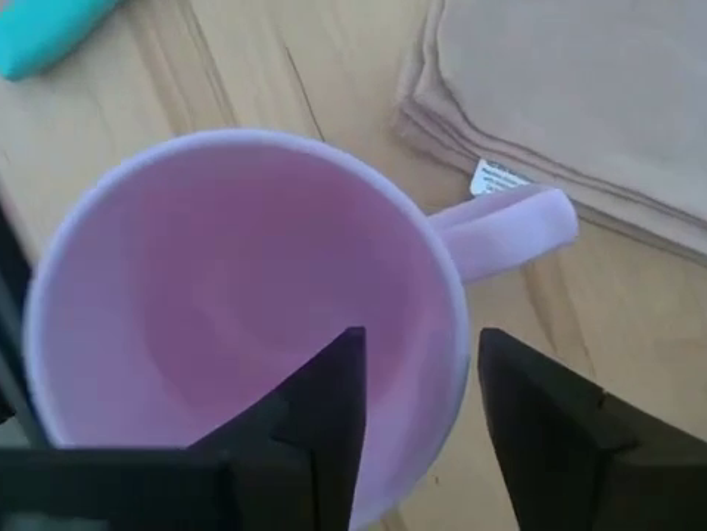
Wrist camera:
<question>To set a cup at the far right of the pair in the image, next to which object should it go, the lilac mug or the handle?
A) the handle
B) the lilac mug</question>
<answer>A) the handle</answer>
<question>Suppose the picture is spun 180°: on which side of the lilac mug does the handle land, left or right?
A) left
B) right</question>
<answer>A) left</answer>
